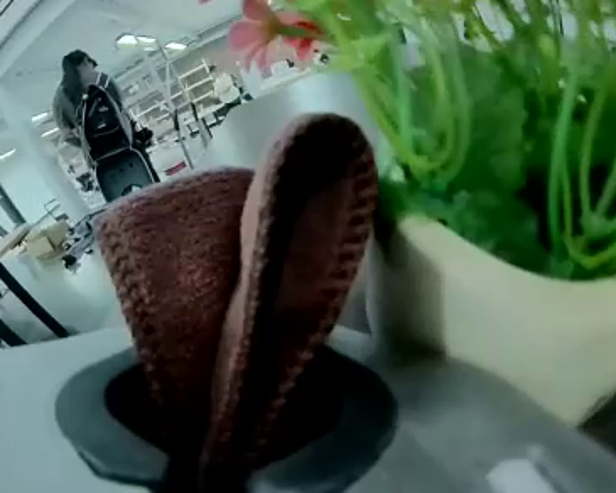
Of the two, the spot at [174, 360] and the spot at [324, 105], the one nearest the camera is the spot at [174, 360].
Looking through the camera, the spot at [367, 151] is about 0.067 m away.
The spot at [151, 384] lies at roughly 0.063 m from the camera.
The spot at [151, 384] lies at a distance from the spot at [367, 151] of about 0.090 m.
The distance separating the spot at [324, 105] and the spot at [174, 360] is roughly 0.507 m.
